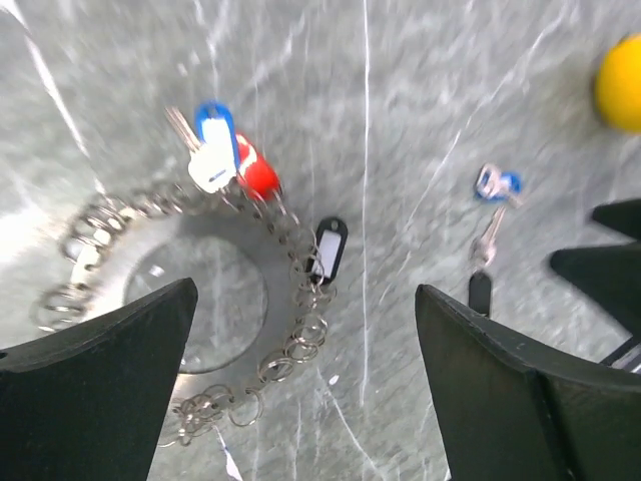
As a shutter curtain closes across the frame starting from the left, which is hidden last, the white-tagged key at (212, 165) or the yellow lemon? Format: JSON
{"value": "the yellow lemon"}

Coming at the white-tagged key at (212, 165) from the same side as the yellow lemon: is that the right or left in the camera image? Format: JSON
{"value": "right"}

